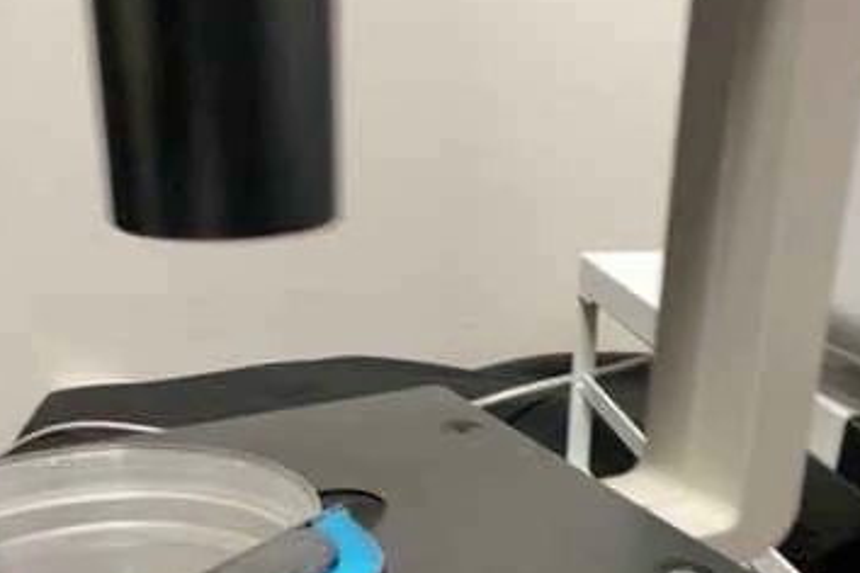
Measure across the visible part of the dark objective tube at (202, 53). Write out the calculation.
Physical size ≈ 4.0 cm
Edge pixels: (98, 55), (331, 51)
Apparent size = √((331 - 98)² + (55 - 51)²) = 233 px
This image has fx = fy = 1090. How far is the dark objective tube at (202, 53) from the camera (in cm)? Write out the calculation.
Depth = focal length × physical size / apparent size = 1090 × 4.0 / 233 = 18.7 cm
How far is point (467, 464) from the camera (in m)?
0.297
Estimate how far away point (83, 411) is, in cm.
94.6
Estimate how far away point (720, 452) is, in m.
0.291
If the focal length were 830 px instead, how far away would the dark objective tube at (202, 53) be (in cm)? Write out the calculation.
Depth = focal length × physical size / apparent size = 830 × 4.0 / 233 = 14.2 cm
